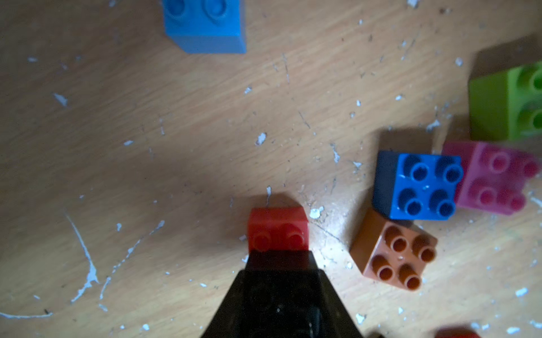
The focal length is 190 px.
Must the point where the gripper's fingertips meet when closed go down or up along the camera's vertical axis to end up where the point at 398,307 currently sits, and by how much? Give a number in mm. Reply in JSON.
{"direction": "down", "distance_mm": 38}

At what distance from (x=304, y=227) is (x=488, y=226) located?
125 mm

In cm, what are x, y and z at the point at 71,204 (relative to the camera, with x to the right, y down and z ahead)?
(-11.7, 1.8, 10.7)

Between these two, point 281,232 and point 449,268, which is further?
point 449,268

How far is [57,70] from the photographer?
0.095 metres

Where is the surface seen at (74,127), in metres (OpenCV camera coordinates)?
(-0.107, -0.021, 0.100)

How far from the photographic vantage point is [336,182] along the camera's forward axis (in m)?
0.112

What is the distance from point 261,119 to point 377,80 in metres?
0.065

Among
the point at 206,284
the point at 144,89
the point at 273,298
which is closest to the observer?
the point at 273,298

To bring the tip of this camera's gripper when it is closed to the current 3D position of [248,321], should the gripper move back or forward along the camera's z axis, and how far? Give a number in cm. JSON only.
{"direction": "back", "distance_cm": 2.0}

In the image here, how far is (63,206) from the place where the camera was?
108 mm

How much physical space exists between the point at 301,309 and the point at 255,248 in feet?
0.103

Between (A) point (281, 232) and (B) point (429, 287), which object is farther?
(B) point (429, 287)

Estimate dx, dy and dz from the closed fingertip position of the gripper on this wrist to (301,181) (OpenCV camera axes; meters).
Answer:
(0.014, -0.044, 0.016)

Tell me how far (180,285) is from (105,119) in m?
0.100

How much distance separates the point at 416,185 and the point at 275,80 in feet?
0.286

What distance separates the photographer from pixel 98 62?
0.095 meters

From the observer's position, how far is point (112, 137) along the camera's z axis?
10.2 centimetres

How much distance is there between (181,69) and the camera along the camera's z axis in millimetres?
97

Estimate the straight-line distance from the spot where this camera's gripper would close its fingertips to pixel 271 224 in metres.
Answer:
0.026

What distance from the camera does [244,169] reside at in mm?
108

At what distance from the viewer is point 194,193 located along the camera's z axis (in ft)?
0.359

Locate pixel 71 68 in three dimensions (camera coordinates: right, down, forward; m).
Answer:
(-0.103, -0.048, 0.095)

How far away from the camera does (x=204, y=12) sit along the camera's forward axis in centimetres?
7.6

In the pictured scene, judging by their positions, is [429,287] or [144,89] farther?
[429,287]

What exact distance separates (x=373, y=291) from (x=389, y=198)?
0.069m

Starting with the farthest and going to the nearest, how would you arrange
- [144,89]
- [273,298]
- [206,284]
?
1. [206,284]
2. [144,89]
3. [273,298]
